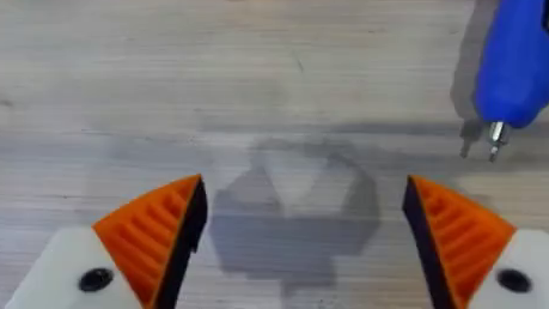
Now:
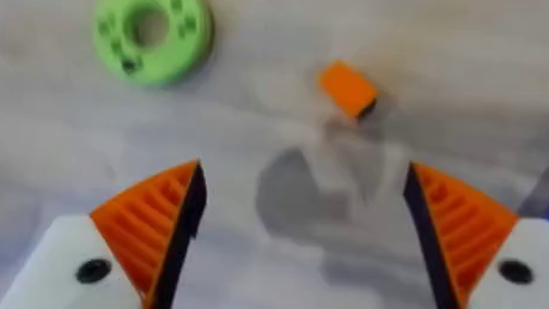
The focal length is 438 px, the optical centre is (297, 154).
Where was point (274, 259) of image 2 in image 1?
[216, 152]
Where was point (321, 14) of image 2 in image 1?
out of view
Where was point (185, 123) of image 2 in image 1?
[84, 24]
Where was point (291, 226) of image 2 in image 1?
[227, 111]
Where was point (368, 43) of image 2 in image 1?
out of view
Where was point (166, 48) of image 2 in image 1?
out of view
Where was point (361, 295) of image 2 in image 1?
[320, 168]
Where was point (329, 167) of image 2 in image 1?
[254, 35]
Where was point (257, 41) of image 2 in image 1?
out of view
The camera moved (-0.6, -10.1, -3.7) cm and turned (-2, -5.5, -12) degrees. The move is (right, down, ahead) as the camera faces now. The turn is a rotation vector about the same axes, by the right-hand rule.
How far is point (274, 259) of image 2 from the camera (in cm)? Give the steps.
In image 1: (216, 152)
Lens distortion: small
Without the rotation = (216, 152) rotated by (2, 5.5, 12) degrees = (262, 125)
Shift in y = 125 − 259 = -134 px
Pixels from centre = 125 − 154 = -29 px
Depth = (focal length × move down − pixels from centre × move ahead) ÷ shift = (438 × (-10.1) − (-29) × (-3.7)) ÷ (-134) = (-4423.8 − 107.3) ÷ (-134) = -4531.1 ÷ (-134) = 33.8 cm
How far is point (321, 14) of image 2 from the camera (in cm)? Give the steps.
In image 1: out of view, so can't triangulate
Estimated depth ≈ 32.9 cm
